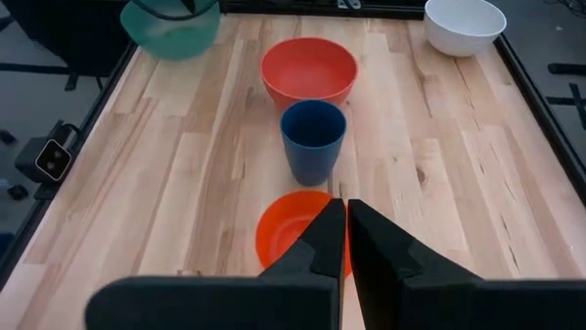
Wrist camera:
Tell me the sideways distance I'd have to cover to line up with the orange bowl @ <294, 209>. I need it in metres. Roughly is fine. Use signs: + is right. -0.04
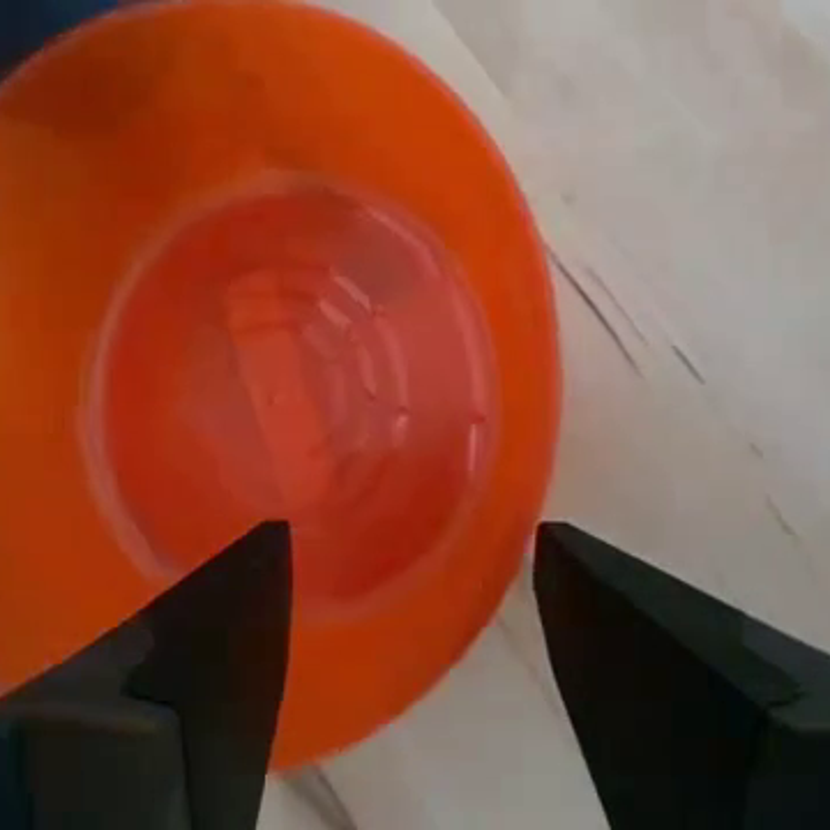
Tell me the sideways distance I'd have to cover to line up with the orange bowl @ <217, 312>. I need it in metres. Roughly is fine. Use signs: + is right. -0.04
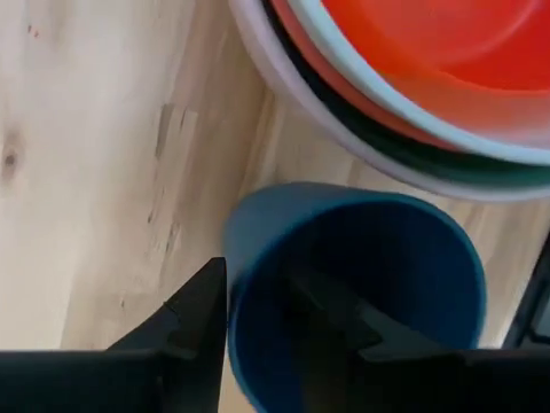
Tell me the sideways distance I'd have to cover to line up with the dark blue cup @ <379, 239>. I need it in metres. Roughly is fine. Positive means right. 0.05
